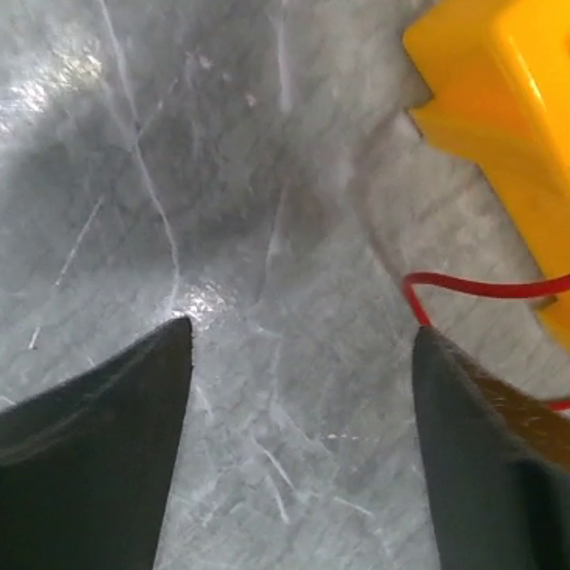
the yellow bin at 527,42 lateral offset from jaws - 4.1 centimetres right
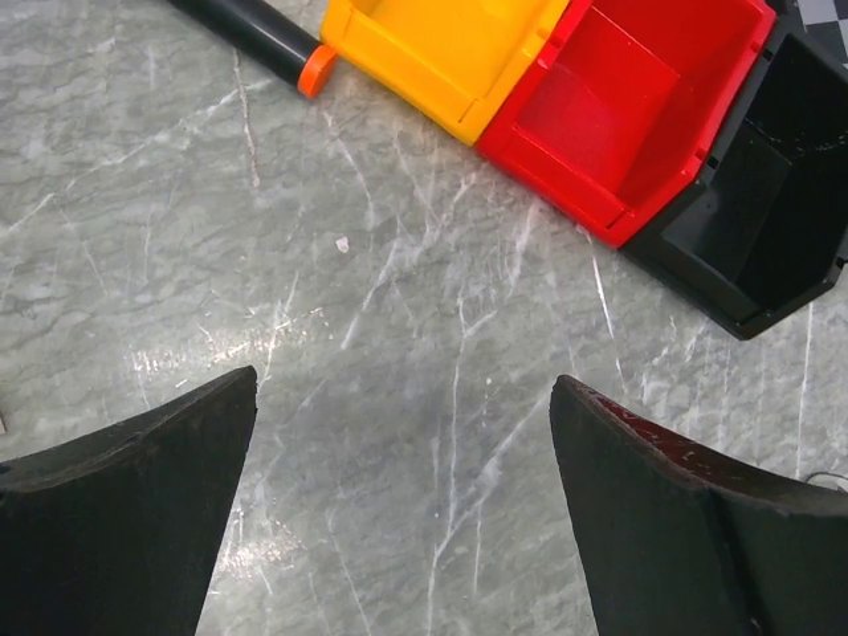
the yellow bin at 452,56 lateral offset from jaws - 2.3 centimetres right
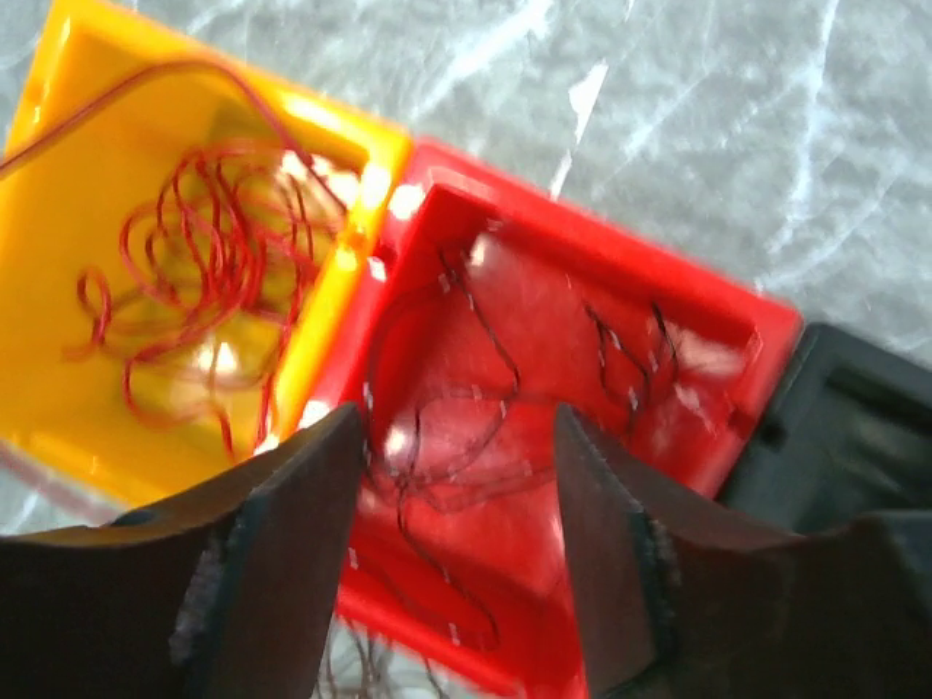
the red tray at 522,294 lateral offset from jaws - 2.3 centimetres right
